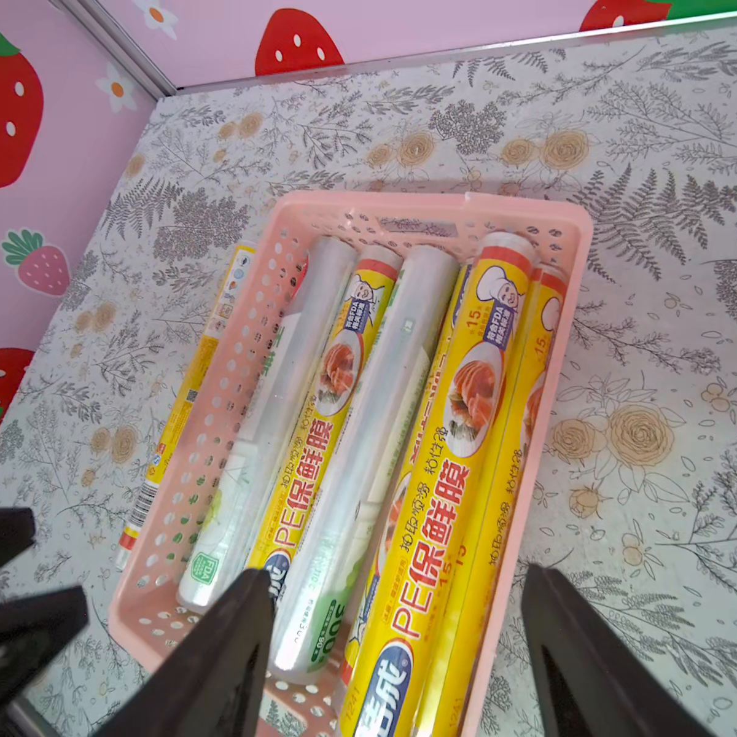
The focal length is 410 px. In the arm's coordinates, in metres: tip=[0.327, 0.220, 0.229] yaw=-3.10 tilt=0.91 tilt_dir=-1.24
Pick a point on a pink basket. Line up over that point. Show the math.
Pink basket: at (395, 221)
Going straight down, the gripper lands at: (498, 568)
Offset right in the image ~ -0.055 m
Offset up in the image ~ 0.231 m
Image right, in the arm's axes = (cos(yaw), sin(yaw)) = (cos(-3.10), sin(-3.10)) = (-0.999, -0.042)
Image up, in the arm's axes = (-sin(yaw), cos(yaw)) = (0.042, -0.999)
Move = offset right * image right + offset up * image up = -0.055 * (-0.999, -0.042) + 0.231 * (0.042, -0.999) = (0.065, -0.228) m
New position = tip + move = (0.327, 0.220) + (0.065, -0.228) = (0.392, -0.008) m
Length of the move = sqrt(0.065**2 + (-0.228)**2) = 0.237 m
Lined up before the move (within 0.02 m)? 0.237 >= 0.02, so no
